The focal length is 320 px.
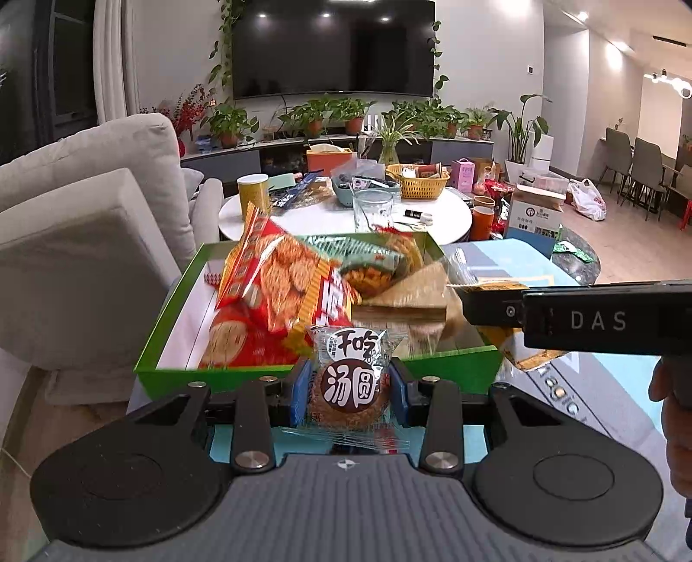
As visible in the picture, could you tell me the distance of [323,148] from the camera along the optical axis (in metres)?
1.107

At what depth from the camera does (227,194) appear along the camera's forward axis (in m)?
2.038

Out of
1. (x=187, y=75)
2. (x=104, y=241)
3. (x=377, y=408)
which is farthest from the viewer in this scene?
(x=187, y=75)

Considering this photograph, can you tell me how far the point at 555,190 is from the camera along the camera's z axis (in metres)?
2.224

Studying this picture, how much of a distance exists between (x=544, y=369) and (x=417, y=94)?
2.535 m

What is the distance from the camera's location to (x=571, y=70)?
2.293 metres

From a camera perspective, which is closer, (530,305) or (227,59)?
(530,305)

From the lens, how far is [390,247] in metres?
0.310

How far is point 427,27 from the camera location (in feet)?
6.091

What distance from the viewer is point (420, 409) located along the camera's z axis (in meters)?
0.096

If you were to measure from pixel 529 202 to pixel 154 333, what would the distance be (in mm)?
771

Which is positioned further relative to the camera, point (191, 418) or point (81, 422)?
point (81, 422)

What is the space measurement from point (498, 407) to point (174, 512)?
0.082 meters

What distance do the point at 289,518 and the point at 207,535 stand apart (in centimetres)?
1.4

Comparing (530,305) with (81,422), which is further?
(81,422)

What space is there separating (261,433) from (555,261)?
98.6 cm

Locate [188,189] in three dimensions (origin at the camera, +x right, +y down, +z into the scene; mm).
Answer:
(-340, -219, 626)

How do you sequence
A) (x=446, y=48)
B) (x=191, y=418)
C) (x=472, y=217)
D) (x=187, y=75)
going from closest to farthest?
(x=191, y=418), (x=472, y=217), (x=187, y=75), (x=446, y=48)

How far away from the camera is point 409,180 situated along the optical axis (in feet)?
2.939

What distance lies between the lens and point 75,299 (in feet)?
1.218

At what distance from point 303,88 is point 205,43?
2.640 ft

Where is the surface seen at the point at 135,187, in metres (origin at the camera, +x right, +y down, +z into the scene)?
(-0.263, -0.129, 0.331)

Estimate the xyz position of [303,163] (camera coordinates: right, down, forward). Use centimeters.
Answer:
(-28.4, -87.5, 212.2)
